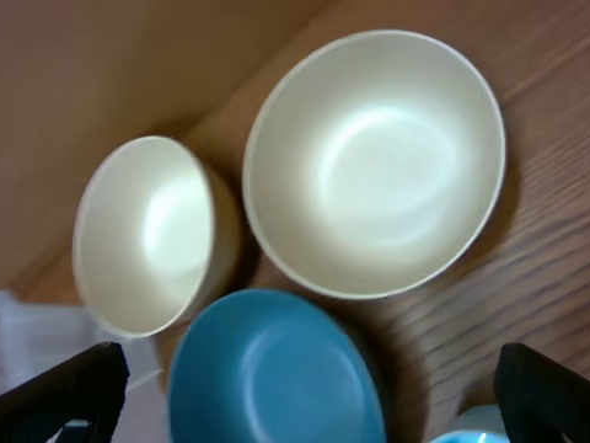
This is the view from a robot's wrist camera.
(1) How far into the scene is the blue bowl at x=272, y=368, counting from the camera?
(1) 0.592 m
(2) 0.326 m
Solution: 2
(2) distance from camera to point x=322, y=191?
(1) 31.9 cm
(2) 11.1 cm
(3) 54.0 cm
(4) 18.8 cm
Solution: 1
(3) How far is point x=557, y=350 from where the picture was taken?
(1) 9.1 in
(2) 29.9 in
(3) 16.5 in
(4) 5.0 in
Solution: 1
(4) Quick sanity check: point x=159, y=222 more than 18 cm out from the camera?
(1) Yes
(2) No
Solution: 1
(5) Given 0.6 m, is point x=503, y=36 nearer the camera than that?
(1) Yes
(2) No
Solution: 1
